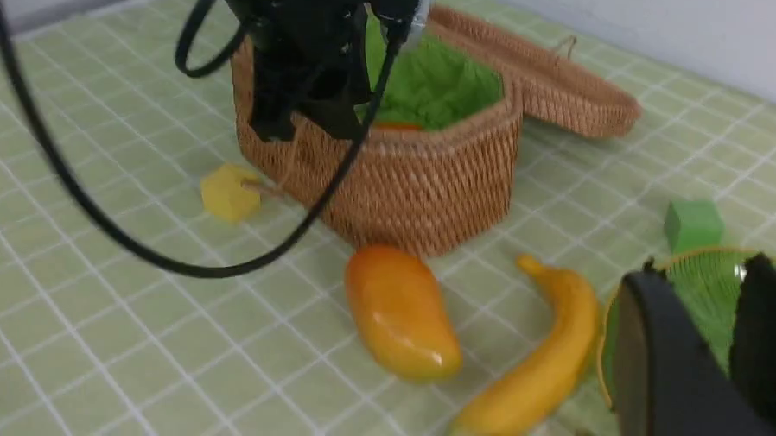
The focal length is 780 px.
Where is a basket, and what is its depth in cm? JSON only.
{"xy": [424, 191], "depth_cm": 58.0}
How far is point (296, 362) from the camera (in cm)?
55.4
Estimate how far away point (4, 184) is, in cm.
71.9
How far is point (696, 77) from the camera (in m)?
0.889
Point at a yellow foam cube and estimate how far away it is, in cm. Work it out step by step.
Position in the image: (232, 201)
Opposite edges: (230, 164), (230, 222)
Span in pixels = 222 - 164 = 58 px
Physical span: about 5.0 cm
Distance = focal length * physical span / span in pixels = 780 * 5.0 / 58 = 67.2 cm
